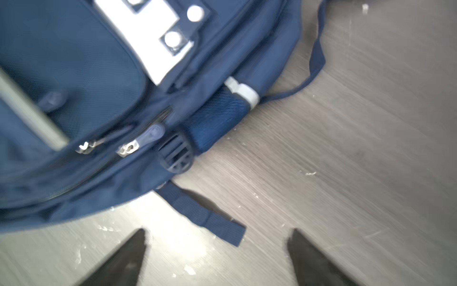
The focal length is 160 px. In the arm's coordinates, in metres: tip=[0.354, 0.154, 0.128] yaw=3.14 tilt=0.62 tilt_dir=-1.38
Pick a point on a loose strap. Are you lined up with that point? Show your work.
Loose strap: pixel (210, 217)
Where the gripper would land if lowered vertically: (229, 198)
Offset right in the image ≈ -0.026 m
Offset up in the image ≈ -0.023 m
Image right, in the arm's axes = (cos(yaw), sin(yaw)) = (cos(3.14), sin(3.14)) = (-1.000, 0.002)
Image up, in the arm's axes = (-sin(yaw), cos(yaw)) = (-0.002, -1.000)
Move = offset right × image right + offset up × image up = -0.026 × (-1.000, 0.002) + (-0.023) × (-0.002, -1.000) = (0.026, 0.023) m
New position = tip + move = (0.354, 0.154) + (0.026, 0.023) = (0.380, 0.177) m
Distance to move = √(0.026² + 0.023²) = 0.035 m
Lined up (within 0.02 m)? 0.035 ≥ 0.02, so no
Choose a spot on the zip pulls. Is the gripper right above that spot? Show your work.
Zip pulls: pixel (128, 147)
Where the gripper would land if lowered vertically: (229, 198)
Offset right in the image ≈ -0.086 m
Offset up in the image ≈ 0.054 m
Image right, in the arm's axes = (cos(yaw), sin(yaw)) = (cos(3.14), sin(3.14)) = (-1.000, 0.002)
Image up, in the arm's axes = (-sin(yaw), cos(yaw)) = (-0.002, -1.000)
Move = offset right × image right + offset up × image up = -0.086 × (-1.000, 0.002) + 0.054 × (-0.002, -1.000) = (0.086, -0.054) m
New position = tip + move = (0.354, 0.154) + (0.086, -0.054) = (0.440, 0.100) m
Distance to move = √(0.086² + (-0.054)²) = 0.102 m
Lined up (within 0.02 m)? 0.102 ≥ 0.02, so no
